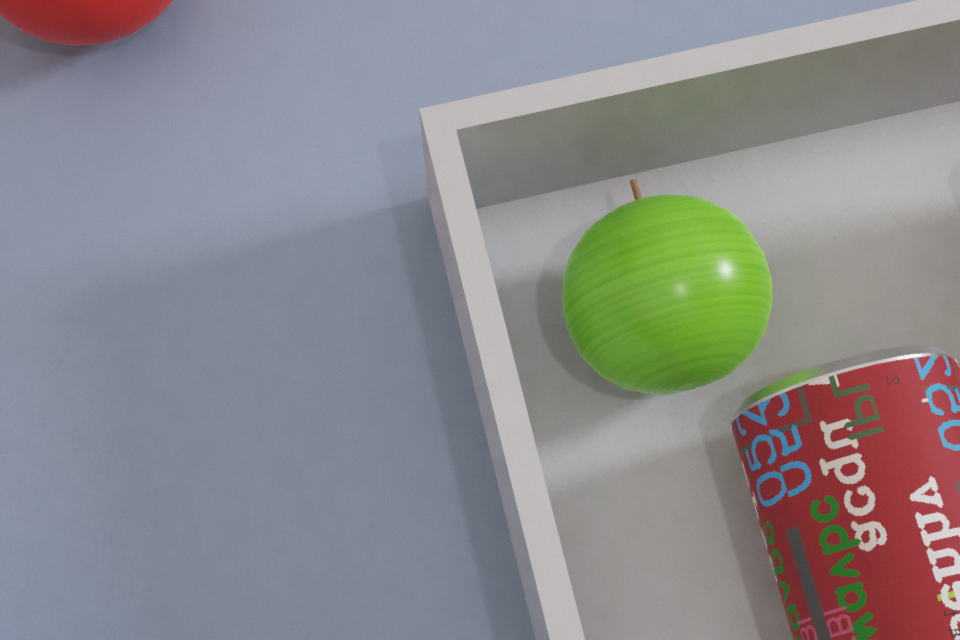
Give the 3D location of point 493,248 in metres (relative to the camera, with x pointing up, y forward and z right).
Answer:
(0.026, 0.553, 0.005)

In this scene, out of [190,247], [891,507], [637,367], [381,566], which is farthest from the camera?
[190,247]

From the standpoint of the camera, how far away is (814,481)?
46.1cm

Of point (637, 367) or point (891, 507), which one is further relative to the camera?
point (637, 367)

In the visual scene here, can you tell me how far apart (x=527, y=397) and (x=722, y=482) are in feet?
0.239

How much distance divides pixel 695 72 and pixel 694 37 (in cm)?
9.2

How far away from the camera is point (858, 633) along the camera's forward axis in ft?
1.471

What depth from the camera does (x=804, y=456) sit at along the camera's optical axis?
464 millimetres

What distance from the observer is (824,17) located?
583mm

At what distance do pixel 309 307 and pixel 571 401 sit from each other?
0.099 meters

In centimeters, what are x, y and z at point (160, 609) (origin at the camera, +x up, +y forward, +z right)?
(-9.7, 51.8, -10.7)

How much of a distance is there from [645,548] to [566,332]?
80 mm

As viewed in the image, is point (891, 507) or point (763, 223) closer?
point (891, 507)

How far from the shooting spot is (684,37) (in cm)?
58.1

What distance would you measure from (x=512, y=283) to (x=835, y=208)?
12.0 cm

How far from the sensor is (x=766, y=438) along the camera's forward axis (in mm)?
475

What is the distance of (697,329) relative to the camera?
0.479 meters

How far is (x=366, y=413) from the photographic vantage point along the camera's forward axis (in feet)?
1.765

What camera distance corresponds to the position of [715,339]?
0.483 metres

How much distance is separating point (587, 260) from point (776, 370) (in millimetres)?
91

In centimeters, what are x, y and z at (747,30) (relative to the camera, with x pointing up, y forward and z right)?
(10.9, 58.1, 10.1)

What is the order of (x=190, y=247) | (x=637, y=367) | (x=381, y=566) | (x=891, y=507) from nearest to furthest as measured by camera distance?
(x=891, y=507)
(x=637, y=367)
(x=381, y=566)
(x=190, y=247)
